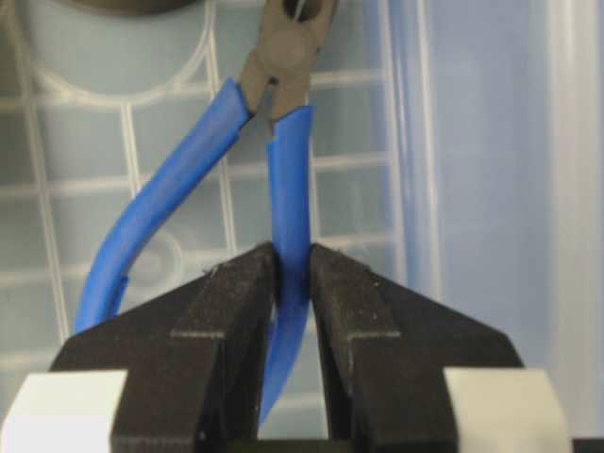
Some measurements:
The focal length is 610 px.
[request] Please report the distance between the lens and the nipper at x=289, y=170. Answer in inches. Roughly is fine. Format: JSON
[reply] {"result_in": 5}
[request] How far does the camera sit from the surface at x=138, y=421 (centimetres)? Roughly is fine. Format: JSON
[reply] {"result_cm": 8}
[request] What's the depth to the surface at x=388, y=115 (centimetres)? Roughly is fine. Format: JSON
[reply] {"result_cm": 18}
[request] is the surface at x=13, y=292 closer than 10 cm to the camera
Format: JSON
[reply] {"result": false}
